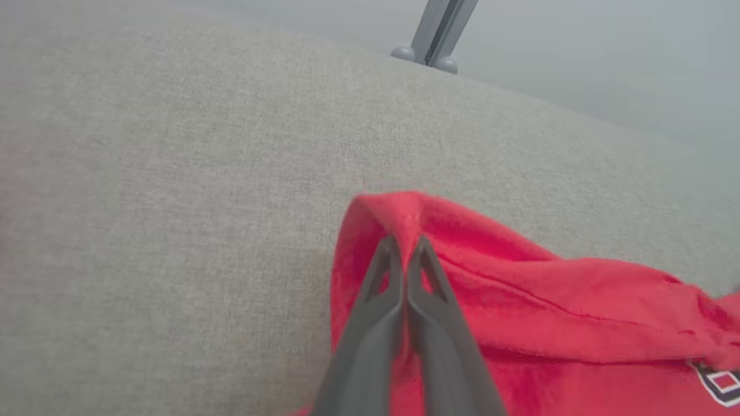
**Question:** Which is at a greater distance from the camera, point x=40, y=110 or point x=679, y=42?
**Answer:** point x=679, y=42

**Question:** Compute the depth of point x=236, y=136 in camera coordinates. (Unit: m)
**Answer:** Approximately 0.20 m.

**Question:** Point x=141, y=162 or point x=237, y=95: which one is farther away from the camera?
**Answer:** Point x=237, y=95, by depth.

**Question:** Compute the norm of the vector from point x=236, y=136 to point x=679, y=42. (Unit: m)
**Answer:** Roughly 0.72 m in a straight line.

